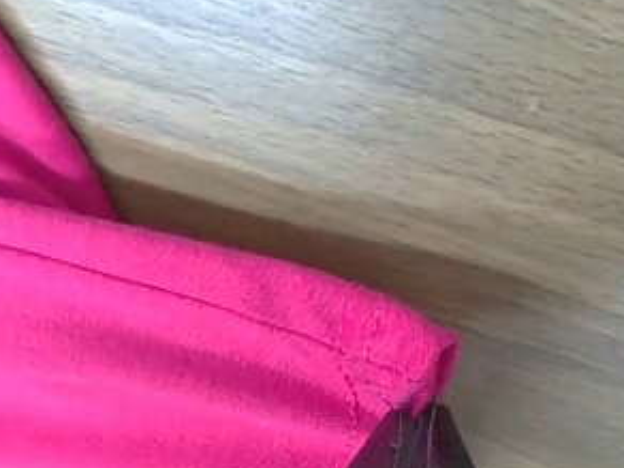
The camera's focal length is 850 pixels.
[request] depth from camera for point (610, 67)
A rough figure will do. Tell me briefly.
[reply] The camera is separated from point (610, 67) by 13 cm.
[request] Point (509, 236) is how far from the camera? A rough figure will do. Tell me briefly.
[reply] Point (509, 236) sits 15 cm from the camera.
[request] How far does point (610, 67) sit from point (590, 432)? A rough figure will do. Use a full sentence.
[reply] Measured in 3D, the distance from point (590, 432) to point (610, 67) is 8 cm.
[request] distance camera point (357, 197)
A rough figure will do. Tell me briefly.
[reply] The scene depth at point (357, 197) is 16 cm.
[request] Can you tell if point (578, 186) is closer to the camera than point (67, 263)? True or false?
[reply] True
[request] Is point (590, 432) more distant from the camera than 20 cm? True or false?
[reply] False
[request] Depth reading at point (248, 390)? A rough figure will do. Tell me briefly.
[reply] From the lens, point (248, 390) is about 18 cm away.
